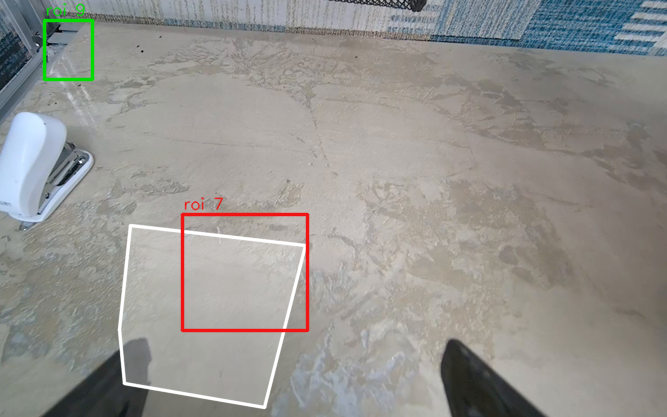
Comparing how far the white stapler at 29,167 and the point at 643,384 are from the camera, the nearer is the white stapler at 29,167.
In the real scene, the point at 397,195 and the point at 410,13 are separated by 29 centimetres, point to point.
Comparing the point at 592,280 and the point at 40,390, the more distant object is the point at 592,280.
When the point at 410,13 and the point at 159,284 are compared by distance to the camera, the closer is the point at 159,284.
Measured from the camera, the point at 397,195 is 24 centimetres away.
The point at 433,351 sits 18 centimetres from the camera.
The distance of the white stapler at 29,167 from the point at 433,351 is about 25 centimetres.
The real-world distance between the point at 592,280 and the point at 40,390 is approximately 32 centimetres.
